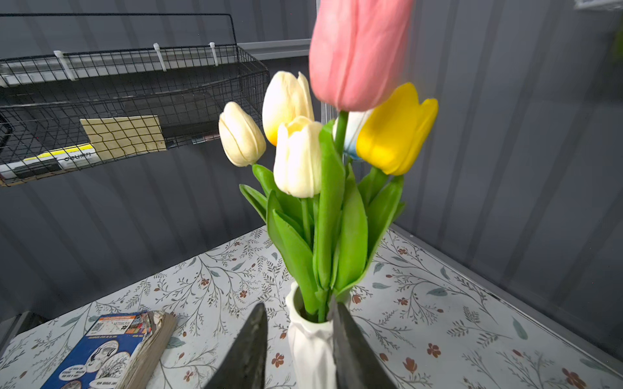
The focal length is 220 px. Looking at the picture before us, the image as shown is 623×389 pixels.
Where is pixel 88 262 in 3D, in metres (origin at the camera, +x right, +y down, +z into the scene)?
(-0.429, 0.136, 0.438)

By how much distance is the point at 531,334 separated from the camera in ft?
0.978

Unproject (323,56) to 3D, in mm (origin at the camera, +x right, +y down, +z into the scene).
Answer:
(8, -46, 81)

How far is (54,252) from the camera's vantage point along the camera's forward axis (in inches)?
16.00

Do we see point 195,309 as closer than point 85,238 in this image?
Yes

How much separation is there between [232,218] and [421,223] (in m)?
0.447

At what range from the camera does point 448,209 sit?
41.1 centimetres

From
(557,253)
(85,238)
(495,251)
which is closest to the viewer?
(557,253)

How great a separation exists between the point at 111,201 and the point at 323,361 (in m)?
0.475

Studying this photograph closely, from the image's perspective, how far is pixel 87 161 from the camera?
10.86 inches

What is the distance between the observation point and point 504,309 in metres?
0.329

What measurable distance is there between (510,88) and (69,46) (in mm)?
633

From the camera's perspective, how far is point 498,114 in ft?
1.010

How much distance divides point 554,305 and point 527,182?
17.7 cm

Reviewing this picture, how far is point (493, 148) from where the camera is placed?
0.327 metres

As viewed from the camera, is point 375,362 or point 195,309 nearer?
point 375,362

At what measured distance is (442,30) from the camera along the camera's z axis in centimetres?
33.1

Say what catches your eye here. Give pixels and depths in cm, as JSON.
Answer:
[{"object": "book", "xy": [111, 346], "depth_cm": 31.2}, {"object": "pink stem", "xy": [340, 131], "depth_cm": 10.2}, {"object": "leaves", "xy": [350, 242], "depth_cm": 13.3}, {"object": "yellow tulip", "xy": [398, 131], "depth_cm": 11.1}, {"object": "white ribbed vase", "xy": [310, 340], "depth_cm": 16.6}]
